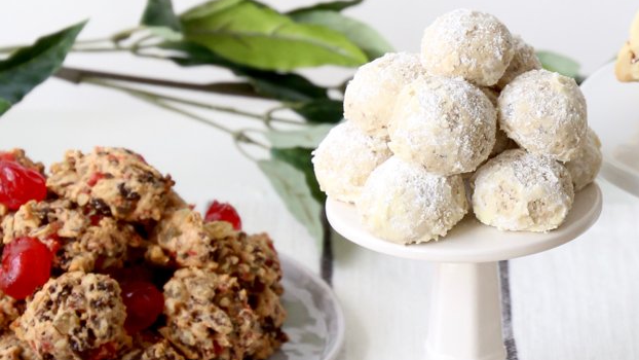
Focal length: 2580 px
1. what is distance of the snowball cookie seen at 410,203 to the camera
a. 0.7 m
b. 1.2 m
b. 1.2 m
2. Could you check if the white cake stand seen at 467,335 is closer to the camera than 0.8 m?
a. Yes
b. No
b. No
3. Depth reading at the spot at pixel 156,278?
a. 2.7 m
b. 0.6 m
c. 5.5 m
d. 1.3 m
d. 1.3 m
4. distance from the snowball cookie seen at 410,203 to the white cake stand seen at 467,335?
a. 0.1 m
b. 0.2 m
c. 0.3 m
a. 0.1 m
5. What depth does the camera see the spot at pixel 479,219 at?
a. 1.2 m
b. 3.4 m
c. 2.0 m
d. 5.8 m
a. 1.2 m
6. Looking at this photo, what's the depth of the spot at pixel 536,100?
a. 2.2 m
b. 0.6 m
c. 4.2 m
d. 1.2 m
d. 1.2 m
